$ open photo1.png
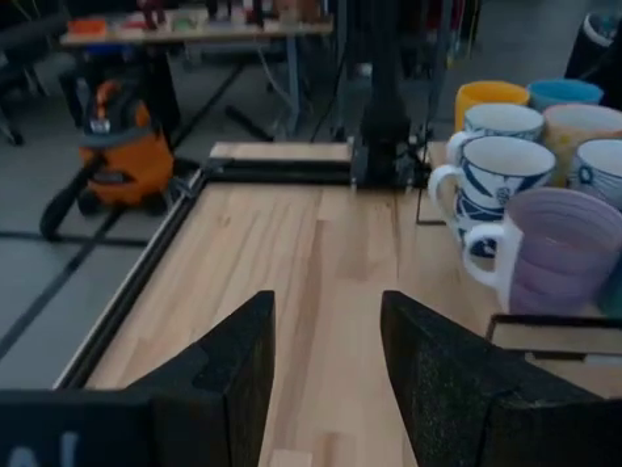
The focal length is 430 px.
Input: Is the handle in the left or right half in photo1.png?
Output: Right
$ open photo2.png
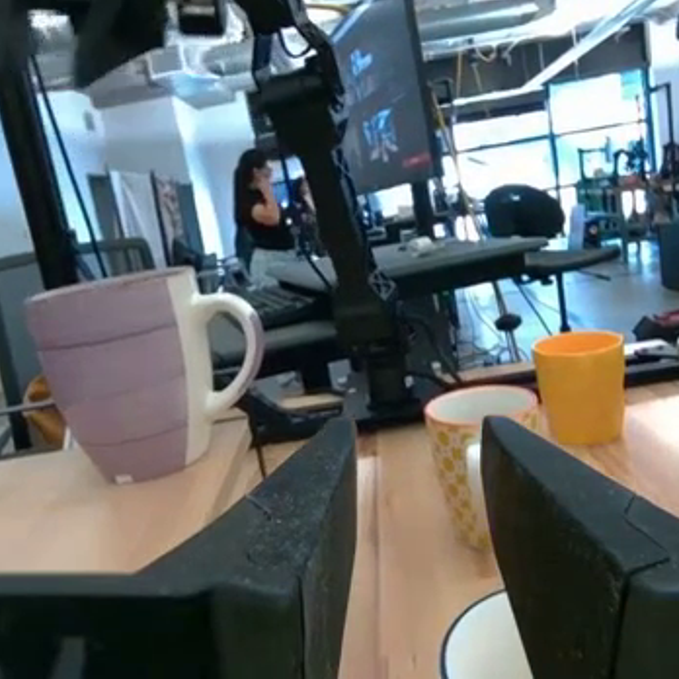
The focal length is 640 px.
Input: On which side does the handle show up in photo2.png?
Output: Left
